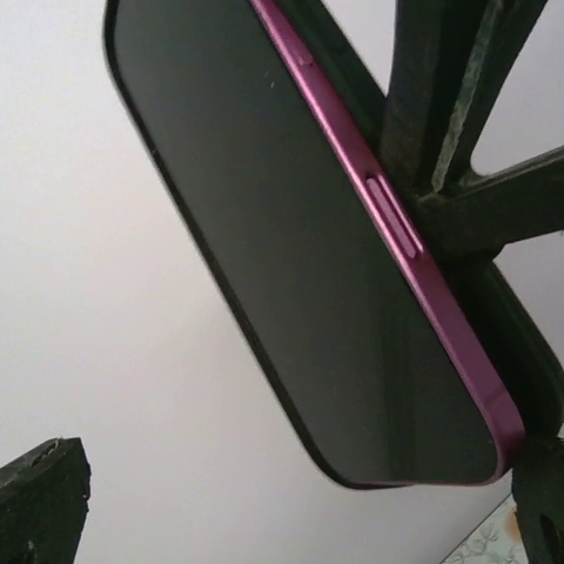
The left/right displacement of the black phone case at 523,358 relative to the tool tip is 0.039 m to the right.
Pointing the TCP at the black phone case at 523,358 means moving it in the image up.
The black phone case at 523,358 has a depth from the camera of 0.089 m.
